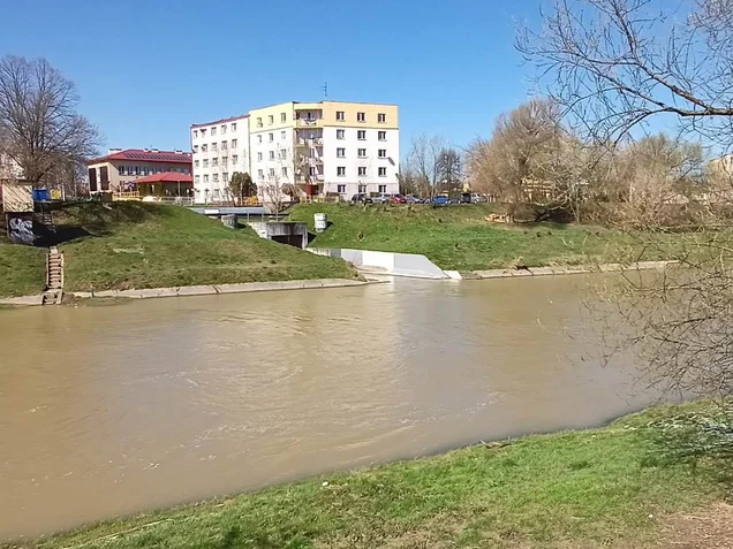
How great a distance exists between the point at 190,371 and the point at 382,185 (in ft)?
210

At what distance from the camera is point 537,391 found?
1194 centimetres

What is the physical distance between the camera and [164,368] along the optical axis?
48.7ft

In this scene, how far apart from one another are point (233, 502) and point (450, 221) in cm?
4028

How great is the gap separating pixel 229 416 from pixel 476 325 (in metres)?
10.2

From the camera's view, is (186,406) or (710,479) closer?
(710,479)

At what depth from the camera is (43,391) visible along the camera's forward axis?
13.1 m

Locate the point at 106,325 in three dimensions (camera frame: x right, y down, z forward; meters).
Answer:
(-7.36, 1.45, 20.51)

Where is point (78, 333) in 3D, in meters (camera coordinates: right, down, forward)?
(-7.62, 1.57, 19.24)

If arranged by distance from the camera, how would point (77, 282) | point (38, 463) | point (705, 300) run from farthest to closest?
point (77, 282)
point (38, 463)
point (705, 300)

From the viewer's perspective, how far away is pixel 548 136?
5965mm

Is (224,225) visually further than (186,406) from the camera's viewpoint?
Yes

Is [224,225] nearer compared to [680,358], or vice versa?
[680,358]

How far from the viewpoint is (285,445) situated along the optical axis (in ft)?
31.4

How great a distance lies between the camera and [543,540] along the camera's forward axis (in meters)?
4.75

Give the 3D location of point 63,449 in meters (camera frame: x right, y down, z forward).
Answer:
(-4.07, 2.37, 9.75)

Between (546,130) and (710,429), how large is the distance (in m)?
4.07

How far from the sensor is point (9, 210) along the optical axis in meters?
32.1

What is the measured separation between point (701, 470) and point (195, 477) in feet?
18.3

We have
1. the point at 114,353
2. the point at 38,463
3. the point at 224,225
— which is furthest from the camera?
the point at 224,225

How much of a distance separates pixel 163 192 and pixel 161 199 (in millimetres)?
14143

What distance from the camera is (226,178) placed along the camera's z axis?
79.9 metres

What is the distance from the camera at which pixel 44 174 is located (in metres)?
36.4
